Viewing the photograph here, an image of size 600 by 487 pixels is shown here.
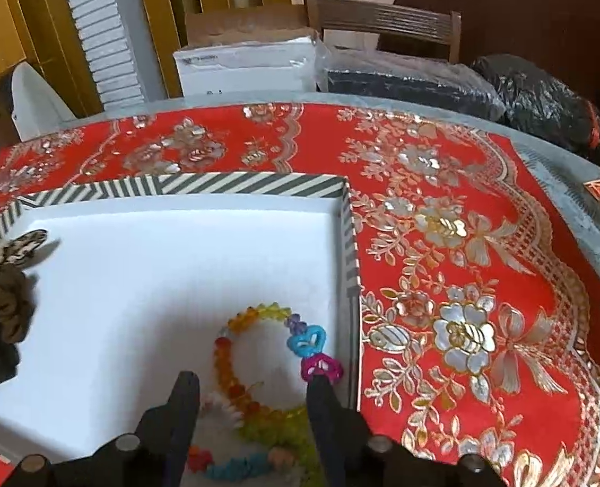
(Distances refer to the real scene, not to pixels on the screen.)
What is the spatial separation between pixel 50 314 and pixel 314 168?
264 millimetres

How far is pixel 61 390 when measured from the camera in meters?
0.146

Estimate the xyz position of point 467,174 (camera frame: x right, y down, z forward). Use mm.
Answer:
(183, -81, 317)

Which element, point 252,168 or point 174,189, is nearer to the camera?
point 174,189

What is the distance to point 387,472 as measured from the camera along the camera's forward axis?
0.199ft

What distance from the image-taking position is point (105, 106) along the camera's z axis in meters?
0.967

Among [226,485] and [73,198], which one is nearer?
[226,485]

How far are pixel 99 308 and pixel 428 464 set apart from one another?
0.711 feet

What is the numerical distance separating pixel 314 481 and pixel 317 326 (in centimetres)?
8.6

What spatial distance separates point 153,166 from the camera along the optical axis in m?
0.327

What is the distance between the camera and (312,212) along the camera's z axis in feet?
0.835

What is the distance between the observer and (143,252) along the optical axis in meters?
0.228

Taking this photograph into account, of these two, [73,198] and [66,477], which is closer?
[66,477]

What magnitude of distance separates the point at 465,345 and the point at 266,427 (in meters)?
0.131

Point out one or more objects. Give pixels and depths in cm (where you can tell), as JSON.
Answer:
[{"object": "red floral tablecloth", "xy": [450, 264], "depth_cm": 22.6}, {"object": "tray", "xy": [185, 185], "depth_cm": 24.3}, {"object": "blue charm", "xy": [307, 339], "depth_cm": 17.5}, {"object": "beaded bracelet", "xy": [259, 402]}]

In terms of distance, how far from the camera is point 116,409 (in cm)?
14.3

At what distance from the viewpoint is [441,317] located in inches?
7.63

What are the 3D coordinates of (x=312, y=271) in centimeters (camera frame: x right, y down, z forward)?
(0.8, 1.8, 21.5)
